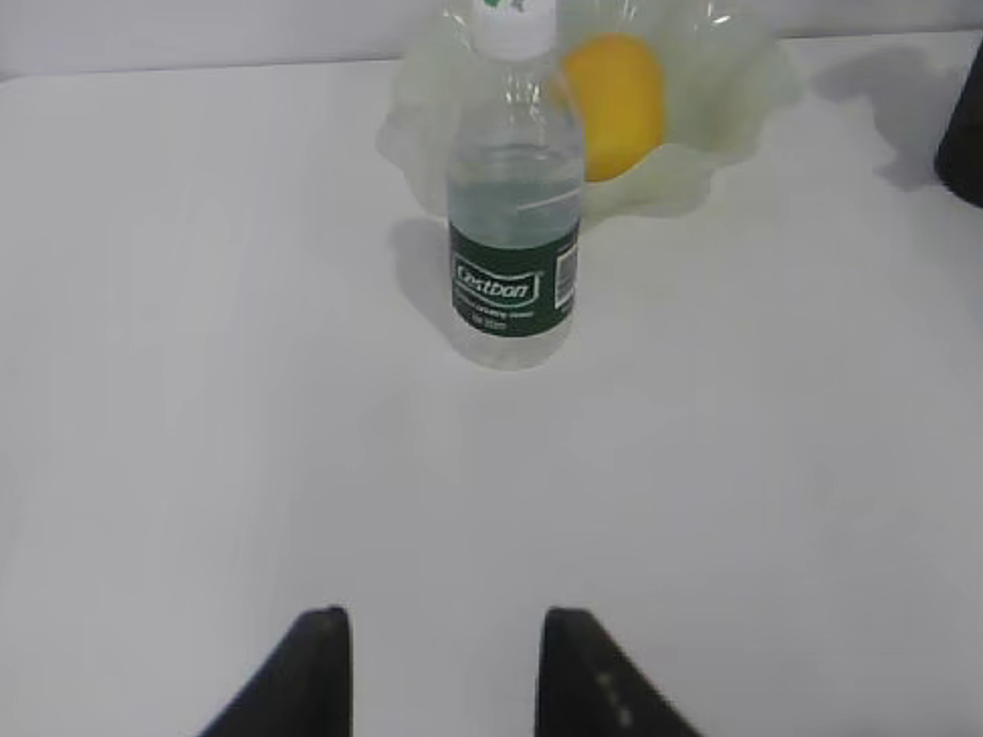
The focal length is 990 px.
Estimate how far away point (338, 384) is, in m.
0.473
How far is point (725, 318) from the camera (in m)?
0.490
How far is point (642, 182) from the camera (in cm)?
50.4
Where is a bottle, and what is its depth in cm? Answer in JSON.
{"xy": [515, 168], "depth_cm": 39.6}
